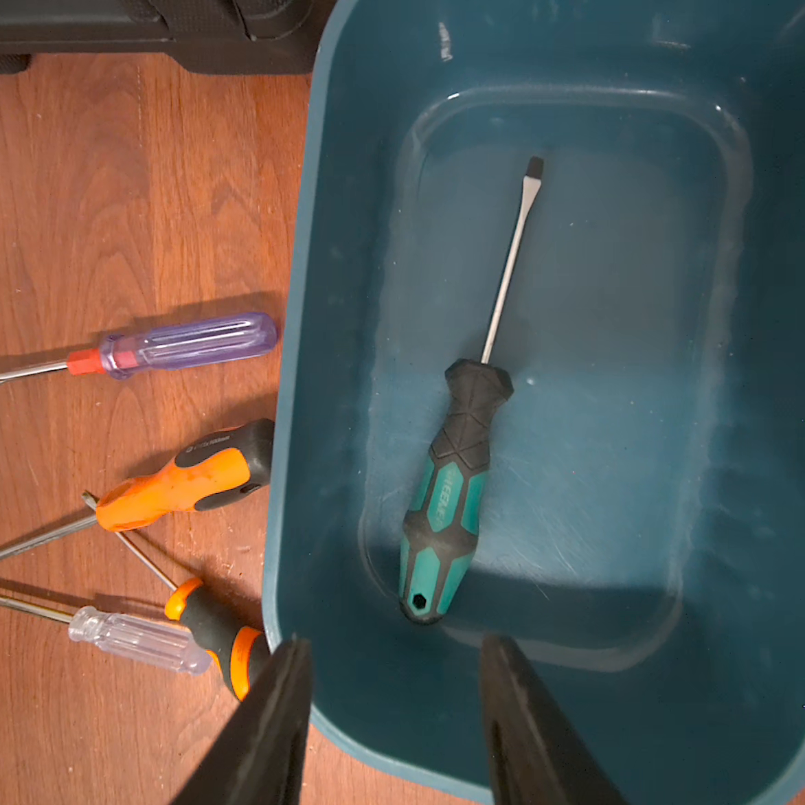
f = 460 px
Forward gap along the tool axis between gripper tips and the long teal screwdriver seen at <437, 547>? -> 7.2 centimeters
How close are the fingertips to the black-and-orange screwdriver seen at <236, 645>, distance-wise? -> 14.3 centimeters
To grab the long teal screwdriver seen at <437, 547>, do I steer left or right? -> right
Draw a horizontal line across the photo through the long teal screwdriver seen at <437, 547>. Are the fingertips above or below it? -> below
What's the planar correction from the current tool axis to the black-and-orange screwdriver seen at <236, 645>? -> 7.6 centimeters to the left, 9.3 centimeters down
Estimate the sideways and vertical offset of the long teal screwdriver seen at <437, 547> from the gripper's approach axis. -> 1.1 centimeters to the right, 3.5 centimeters down
